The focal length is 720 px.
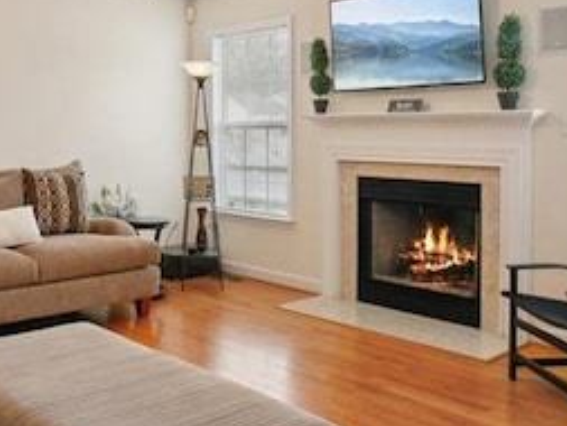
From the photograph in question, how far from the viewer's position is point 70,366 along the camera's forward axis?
2210 mm

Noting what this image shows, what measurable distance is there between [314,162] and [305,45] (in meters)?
0.89

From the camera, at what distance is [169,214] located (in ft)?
21.1

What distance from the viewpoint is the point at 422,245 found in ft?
17.3

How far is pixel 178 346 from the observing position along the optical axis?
14.0 feet

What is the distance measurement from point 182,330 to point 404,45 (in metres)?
2.33

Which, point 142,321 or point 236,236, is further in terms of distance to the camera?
point 236,236

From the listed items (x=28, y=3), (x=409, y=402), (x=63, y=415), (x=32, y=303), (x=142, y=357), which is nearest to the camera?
(x=63, y=415)

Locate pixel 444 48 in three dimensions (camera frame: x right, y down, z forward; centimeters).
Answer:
(98, -104, 469)

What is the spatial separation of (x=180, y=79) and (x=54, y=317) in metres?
2.58

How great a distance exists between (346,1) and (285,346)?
2.41m

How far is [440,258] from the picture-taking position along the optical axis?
5185 mm

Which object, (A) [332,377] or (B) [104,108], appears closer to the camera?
(A) [332,377]

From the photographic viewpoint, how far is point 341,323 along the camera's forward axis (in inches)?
190

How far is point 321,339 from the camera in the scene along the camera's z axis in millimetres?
4495

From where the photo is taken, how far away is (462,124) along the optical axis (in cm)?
470

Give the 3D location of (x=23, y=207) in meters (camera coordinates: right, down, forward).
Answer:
(-1.74, -0.03, 4.65)

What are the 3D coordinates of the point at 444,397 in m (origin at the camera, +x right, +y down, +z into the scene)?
(0.71, 0.84, 3.63)

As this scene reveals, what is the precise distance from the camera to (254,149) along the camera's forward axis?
6.12 metres

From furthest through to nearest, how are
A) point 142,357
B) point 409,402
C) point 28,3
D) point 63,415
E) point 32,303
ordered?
point 28,3
point 32,303
point 409,402
point 142,357
point 63,415

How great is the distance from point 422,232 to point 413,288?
395 mm

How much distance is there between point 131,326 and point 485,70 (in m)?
2.70

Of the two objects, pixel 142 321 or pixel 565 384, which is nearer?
pixel 565 384
